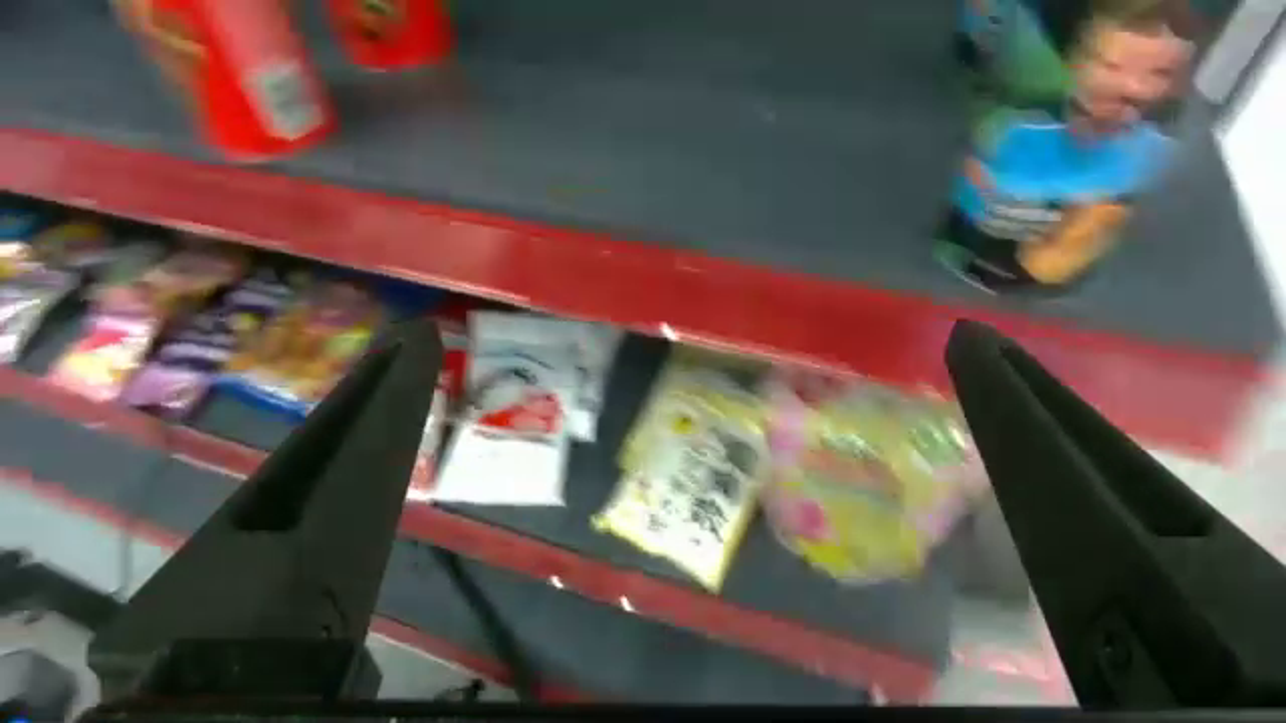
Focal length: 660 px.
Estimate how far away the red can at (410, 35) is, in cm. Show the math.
True size ≈ 6.5 cm
Edge pixels: (338, 35), (451, 35)
Size in pixels = 451 - 338 = 113 px
Distance = focal length * true size / size in pixels = 660 * 6.5 / 113 = 38.0 cm
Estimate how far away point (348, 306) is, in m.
0.799
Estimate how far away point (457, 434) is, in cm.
68.7
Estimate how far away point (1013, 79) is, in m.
0.206
